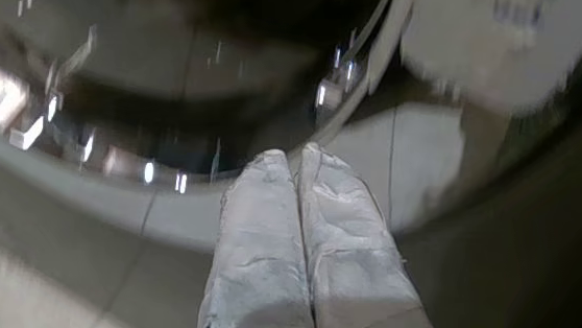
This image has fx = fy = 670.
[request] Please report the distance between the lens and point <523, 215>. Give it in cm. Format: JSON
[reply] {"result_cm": 30.5}
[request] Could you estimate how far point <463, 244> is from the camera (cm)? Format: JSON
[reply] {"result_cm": 33.3}
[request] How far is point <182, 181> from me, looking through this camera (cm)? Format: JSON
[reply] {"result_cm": 40.7}
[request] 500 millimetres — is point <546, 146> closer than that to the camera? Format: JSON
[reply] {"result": true}
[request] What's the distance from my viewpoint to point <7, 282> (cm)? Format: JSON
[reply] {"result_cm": 74.9}
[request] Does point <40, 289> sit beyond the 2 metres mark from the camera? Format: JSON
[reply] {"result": false}
